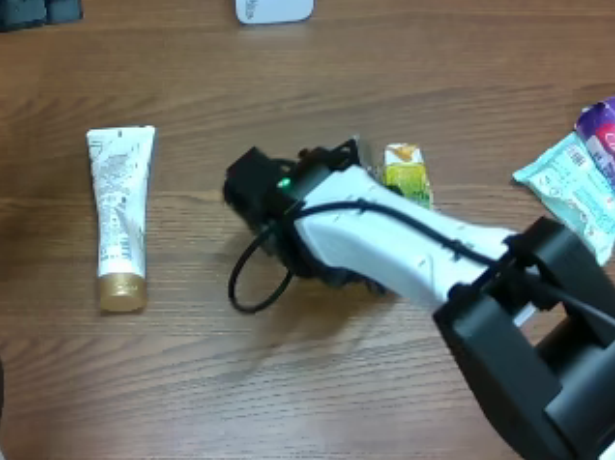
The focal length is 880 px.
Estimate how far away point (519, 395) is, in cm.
48.3
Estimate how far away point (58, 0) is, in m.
0.608
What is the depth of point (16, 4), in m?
0.588
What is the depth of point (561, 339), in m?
0.517
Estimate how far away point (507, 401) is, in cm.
48.8
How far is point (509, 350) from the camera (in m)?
0.484
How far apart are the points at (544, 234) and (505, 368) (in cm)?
8.0
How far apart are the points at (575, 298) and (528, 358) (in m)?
0.044
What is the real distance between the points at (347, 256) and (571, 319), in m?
0.159
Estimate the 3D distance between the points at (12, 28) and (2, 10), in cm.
1.3
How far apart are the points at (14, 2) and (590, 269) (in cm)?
39.7
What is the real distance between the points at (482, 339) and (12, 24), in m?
0.360
